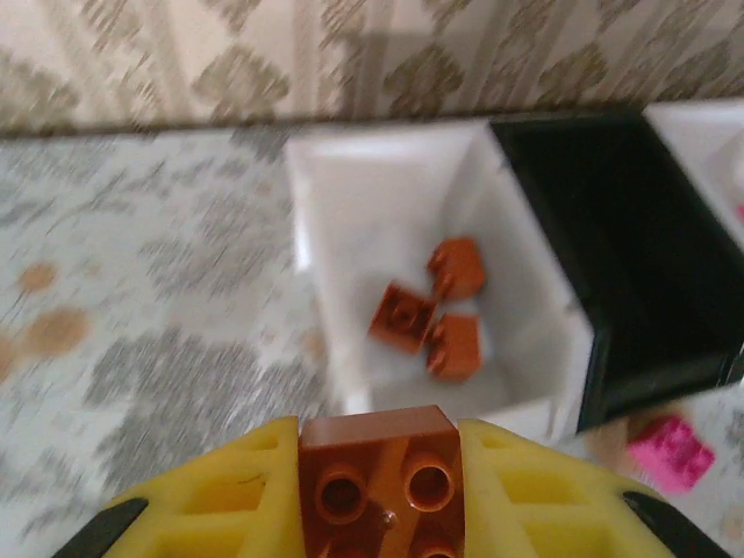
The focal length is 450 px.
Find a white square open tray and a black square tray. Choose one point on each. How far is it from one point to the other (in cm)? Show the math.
White square open tray: at (337, 186), depth ~ 26.7 cm
Black square tray: at (616, 221), depth ~ 32.9 cm
Offset across the image ~ 19.9 cm
Depth offset = 32.9 - 26.7 = 6.2 cm
Total distance = sqrt(offset across the image**2 + depth offset**2) = sqrt(19.9**2 + 6.2**2) = 20.8 cm
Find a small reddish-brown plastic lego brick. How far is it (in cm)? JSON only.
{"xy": [378, 456], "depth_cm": 7.9}
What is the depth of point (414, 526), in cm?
8.0
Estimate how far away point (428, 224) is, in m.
0.325
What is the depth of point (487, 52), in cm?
35.2
